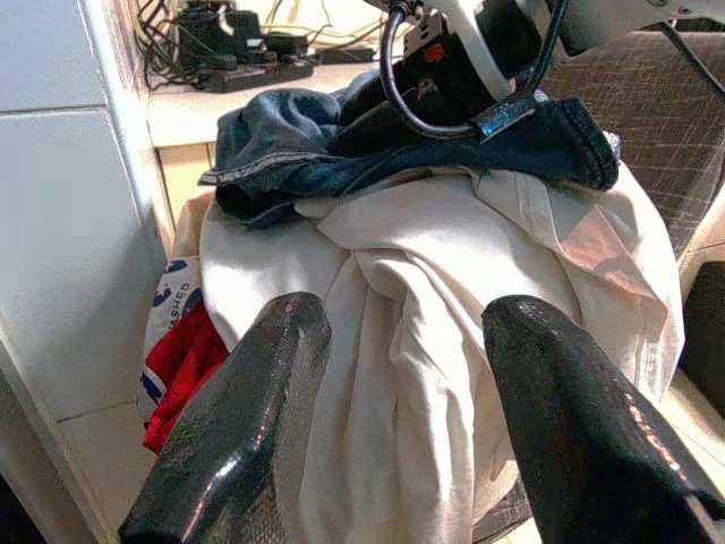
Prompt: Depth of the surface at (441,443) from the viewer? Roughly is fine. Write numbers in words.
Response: Two hundred four millimetres

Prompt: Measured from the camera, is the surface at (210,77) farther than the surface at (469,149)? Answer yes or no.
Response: Yes

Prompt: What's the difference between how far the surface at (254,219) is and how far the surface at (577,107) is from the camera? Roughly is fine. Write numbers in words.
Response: Fifty millimetres

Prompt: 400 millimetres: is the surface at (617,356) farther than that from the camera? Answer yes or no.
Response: No

